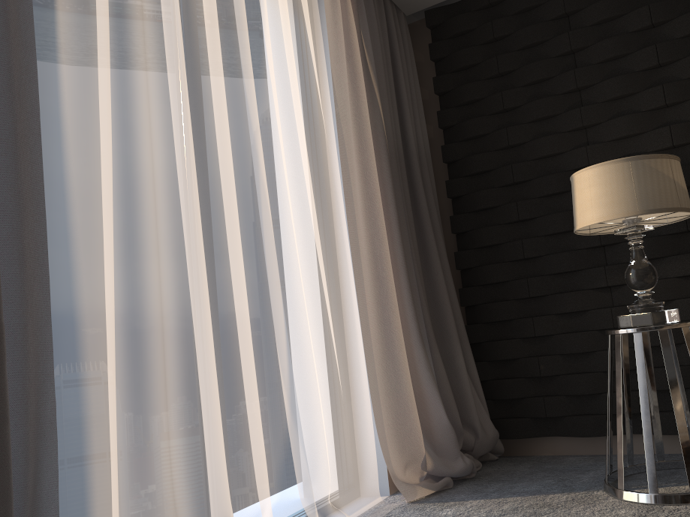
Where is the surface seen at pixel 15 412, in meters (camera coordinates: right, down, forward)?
(-0.59, 0.28, 1.28)

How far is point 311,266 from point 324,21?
4.55ft

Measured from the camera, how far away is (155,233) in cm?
179

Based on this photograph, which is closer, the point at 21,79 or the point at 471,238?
the point at 21,79

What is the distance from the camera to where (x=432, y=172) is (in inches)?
143

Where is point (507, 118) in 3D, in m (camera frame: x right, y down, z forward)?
(0.86, -0.75, 3.41)

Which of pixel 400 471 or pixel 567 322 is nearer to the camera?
pixel 400 471

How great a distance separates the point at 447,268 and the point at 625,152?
1.07m

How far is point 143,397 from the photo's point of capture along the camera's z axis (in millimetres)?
1716

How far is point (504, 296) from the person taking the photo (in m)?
3.37

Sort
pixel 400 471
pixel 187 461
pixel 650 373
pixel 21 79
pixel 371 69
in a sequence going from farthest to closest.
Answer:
pixel 371 69 → pixel 400 471 → pixel 650 373 → pixel 187 461 → pixel 21 79

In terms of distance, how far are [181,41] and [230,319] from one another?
811mm

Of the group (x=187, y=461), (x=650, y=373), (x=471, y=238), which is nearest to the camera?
(x=187, y=461)

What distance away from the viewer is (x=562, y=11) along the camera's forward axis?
3203 mm

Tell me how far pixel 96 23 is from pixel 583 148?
226cm

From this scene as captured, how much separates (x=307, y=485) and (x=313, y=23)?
1.86 m

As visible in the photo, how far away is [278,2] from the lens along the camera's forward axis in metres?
2.55

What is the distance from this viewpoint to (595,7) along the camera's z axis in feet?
10.2

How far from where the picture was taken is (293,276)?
236cm

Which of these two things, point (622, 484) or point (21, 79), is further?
point (622, 484)

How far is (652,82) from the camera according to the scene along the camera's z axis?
2.95 meters

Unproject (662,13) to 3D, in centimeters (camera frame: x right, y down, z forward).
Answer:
(148, -115, 291)

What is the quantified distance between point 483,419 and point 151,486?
191 cm
